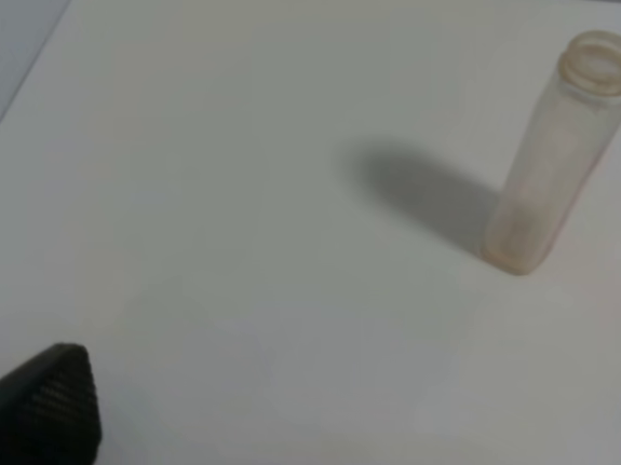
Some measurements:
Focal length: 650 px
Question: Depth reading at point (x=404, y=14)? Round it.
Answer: 0.54 metres

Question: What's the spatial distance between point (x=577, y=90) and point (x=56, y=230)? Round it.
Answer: 0.29 metres

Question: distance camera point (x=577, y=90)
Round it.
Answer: 0.29 metres

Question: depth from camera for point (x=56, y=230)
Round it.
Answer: 0.39 metres

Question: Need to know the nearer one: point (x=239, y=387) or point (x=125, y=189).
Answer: point (x=239, y=387)

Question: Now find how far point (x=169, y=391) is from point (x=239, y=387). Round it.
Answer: 0.03 metres

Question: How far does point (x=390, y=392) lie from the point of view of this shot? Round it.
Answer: 0.32 metres

